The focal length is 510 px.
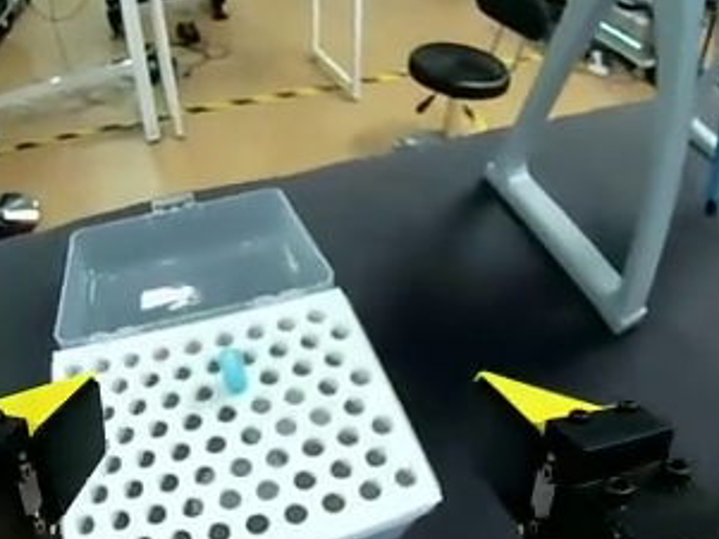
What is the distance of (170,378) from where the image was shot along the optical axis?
0.185m

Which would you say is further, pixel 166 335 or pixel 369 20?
pixel 369 20

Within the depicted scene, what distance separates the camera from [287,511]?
15.8cm

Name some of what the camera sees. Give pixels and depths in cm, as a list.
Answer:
- tip box [280,494]: 16.0 cm

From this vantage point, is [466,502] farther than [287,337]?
Yes

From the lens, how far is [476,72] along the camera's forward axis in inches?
54.05

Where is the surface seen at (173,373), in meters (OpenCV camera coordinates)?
(-0.071, 0.042, 0.187)

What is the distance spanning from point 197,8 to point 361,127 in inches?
65.90

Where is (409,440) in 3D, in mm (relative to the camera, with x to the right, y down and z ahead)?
(20, 63, 180)

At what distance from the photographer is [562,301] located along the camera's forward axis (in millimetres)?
311

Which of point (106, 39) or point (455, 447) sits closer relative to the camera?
point (455, 447)

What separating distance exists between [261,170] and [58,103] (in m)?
1.112

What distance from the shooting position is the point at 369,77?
2086 millimetres

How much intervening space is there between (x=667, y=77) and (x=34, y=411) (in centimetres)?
27.7

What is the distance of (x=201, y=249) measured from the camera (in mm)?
295

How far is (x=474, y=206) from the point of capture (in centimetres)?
37.0

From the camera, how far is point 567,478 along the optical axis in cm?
7.8

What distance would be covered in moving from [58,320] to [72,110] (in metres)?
2.080
